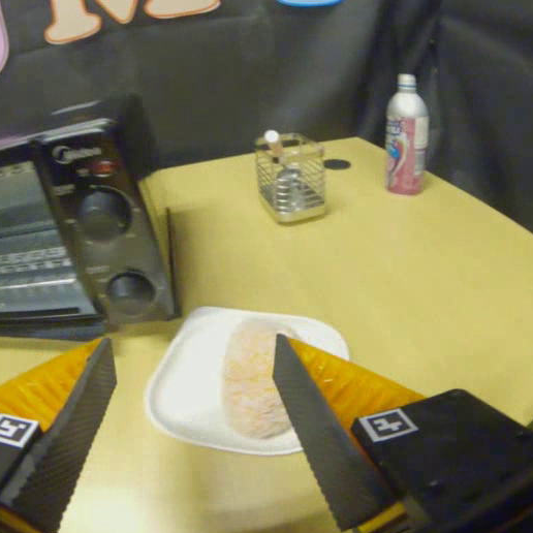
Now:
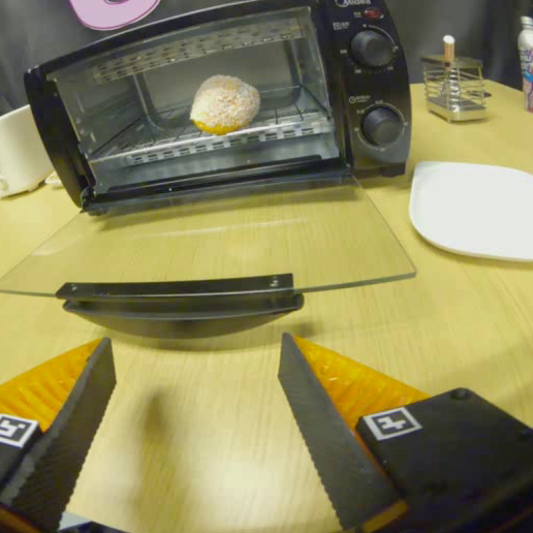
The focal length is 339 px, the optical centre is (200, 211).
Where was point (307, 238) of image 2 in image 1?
hidden
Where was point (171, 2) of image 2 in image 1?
[14, 67]
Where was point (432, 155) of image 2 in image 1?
[227, 283]
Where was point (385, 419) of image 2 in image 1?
on the gripper
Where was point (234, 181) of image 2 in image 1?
[4, 327]
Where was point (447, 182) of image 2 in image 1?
[218, 338]
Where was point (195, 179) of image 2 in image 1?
out of view
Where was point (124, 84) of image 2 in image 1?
out of view
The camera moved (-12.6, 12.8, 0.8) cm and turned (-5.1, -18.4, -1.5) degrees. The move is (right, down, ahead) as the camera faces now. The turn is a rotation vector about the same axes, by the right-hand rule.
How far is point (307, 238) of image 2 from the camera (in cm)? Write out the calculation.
Match in image 1: hidden, so can't triangulate
Estimated depth ~ 24.9 cm
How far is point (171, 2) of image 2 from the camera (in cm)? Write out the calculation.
Match in image 1: (14, 67)
Lens distortion: too large to triangulate
Estimated depth ~ 62.8 cm
